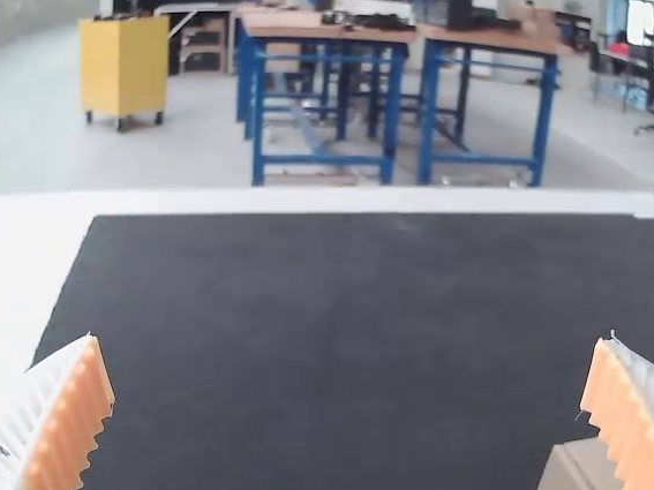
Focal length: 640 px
Query: Could you work out the distance between the spot at pixel (497, 149) and the box @ (565, 483), in inches?
Result: From the spot at pixel (497, 149) to the box @ (565, 483) it is 155.2 inches.
Query: please estimate depth for the box @ (565, 483)
Use inches.
Result: From the viewpoint of this photo, the box @ (565, 483) is 13.1 inches away.
Query: Find how much deeper the spot at pixel (45, 123) is than the spot at pixel (435, 309) in this image. Use inches.
Result: Along the optical axis, the spot at pixel (45, 123) is offset behind the spot at pixel (435, 309) by 143.4 inches.
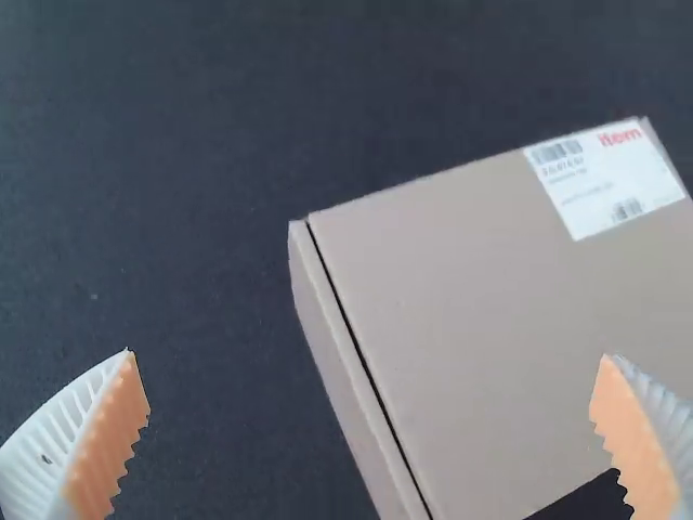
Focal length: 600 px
Query: Could you work out the distance between the spot at pixel (483, 138) and the closed cardboard box @ (487, 325), in inches?
Result: From the spot at pixel (483, 138) to the closed cardboard box @ (487, 325) it is 7.1 inches.
Query: please estimate depth for the closed cardboard box @ (487, 325)
Use inches.
Result: From the viewpoint of this photo, the closed cardboard box @ (487, 325) is 8.3 inches away.
Query: Find how much deeper the spot at pixel (485, 316) is than the spot at pixel (68, 398) in this image. Use inches.
Result: Along the optical axis, the spot at pixel (485, 316) is offset behind the spot at pixel (68, 398) by 4.3 inches.
